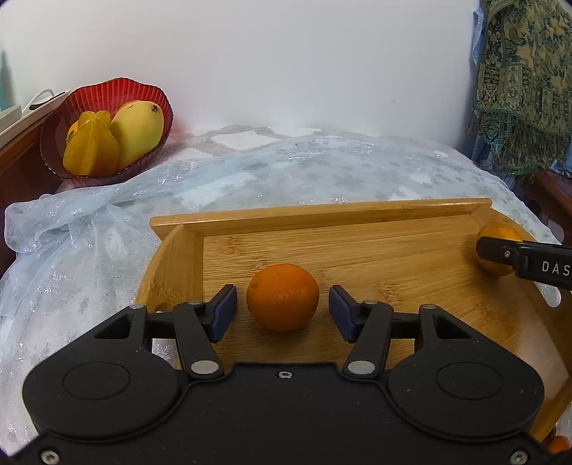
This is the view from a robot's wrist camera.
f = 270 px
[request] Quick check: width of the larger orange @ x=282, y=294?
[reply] Around 4.0 cm across.
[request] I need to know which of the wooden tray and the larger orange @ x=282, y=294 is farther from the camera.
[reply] The wooden tray is the more distant one.
